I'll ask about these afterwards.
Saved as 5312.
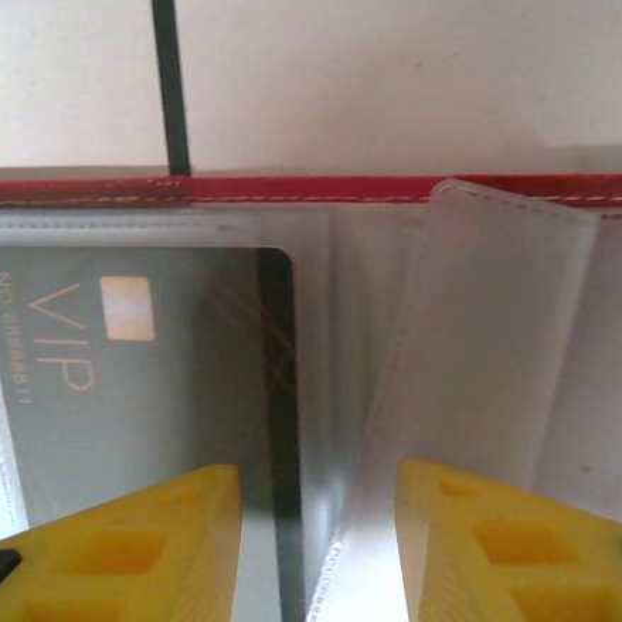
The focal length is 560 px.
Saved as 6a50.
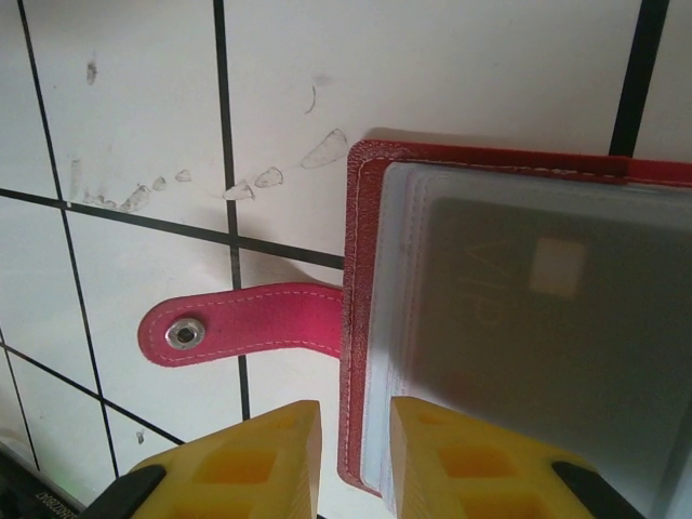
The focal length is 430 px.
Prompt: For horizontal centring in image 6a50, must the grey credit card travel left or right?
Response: Left.

